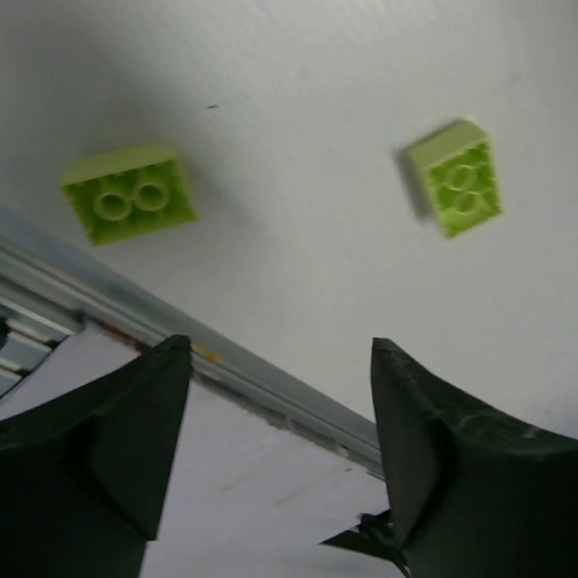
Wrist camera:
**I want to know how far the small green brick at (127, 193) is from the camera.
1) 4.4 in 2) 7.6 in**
2

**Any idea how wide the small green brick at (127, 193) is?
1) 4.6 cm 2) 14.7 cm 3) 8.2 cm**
1

